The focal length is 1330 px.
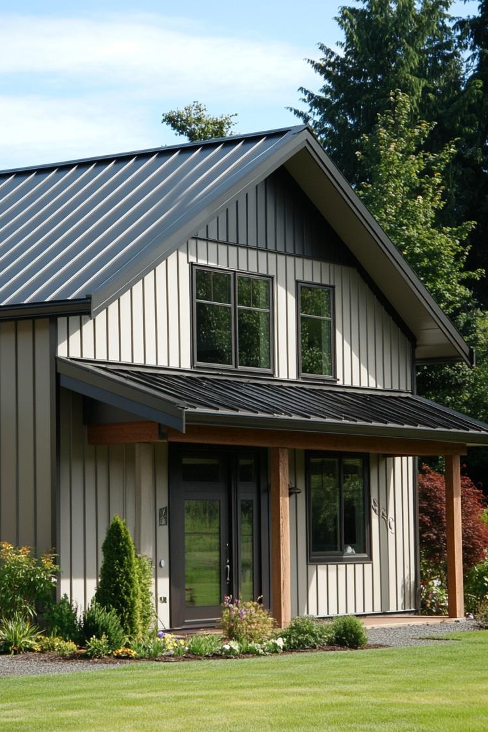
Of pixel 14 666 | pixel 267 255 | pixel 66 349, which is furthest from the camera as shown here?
pixel 267 255

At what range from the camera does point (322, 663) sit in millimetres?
14065

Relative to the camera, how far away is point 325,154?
21045 millimetres

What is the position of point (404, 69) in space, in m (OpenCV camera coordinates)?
(5.60, -10.29, 46.16)

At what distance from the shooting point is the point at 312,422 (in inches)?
692

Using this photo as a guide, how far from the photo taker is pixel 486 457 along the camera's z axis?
33406 mm

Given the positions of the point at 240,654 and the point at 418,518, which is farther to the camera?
the point at 418,518

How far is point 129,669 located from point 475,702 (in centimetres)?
393

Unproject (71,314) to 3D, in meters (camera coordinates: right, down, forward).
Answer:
(-2.11, -0.63, 16.33)

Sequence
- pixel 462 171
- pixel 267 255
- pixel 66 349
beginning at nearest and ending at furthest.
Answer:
pixel 66 349 → pixel 267 255 → pixel 462 171

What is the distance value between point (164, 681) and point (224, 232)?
9056 mm

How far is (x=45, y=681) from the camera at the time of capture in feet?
41.1

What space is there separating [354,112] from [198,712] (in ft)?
128

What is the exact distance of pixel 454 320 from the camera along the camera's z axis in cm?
3475

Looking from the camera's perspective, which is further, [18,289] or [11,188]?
[11,188]

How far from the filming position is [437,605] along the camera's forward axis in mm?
22911

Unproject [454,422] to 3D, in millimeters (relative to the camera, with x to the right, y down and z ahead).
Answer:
(3344, 903, 21216)

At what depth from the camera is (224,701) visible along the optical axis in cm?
1103

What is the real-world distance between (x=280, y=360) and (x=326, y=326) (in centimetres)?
150

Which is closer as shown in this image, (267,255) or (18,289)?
(18,289)

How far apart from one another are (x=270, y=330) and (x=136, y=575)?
19.4ft

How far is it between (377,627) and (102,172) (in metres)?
8.40

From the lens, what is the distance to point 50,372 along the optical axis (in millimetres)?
16715
